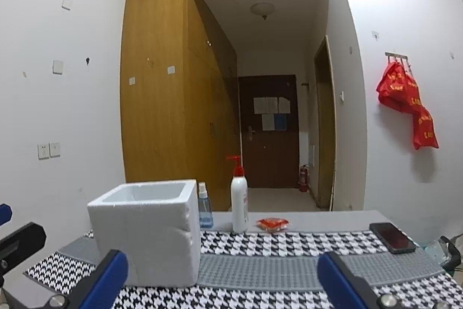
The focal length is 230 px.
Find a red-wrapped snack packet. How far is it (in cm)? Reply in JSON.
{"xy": [272, 224], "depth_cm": 58.7}
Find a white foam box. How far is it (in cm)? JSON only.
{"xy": [150, 221], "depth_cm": 34.4}
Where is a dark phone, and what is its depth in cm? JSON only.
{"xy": [396, 241], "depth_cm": 41.8}
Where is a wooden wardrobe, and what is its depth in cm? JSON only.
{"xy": [179, 68], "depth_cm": 152.9}
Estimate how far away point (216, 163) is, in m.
2.505
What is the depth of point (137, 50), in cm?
156.3
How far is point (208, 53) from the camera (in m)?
2.121
